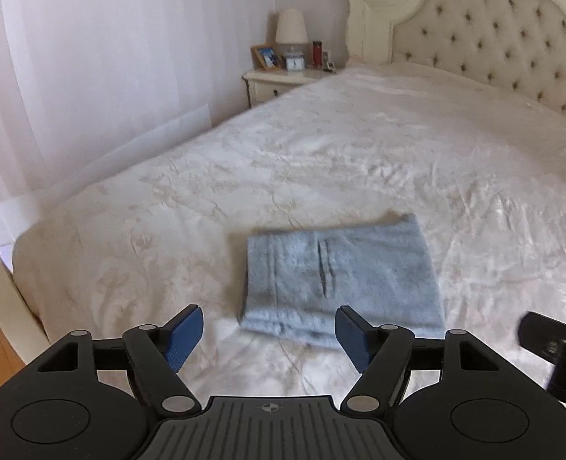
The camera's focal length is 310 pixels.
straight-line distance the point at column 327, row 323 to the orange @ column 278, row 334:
Not found.
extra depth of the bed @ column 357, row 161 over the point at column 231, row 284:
254 millimetres.
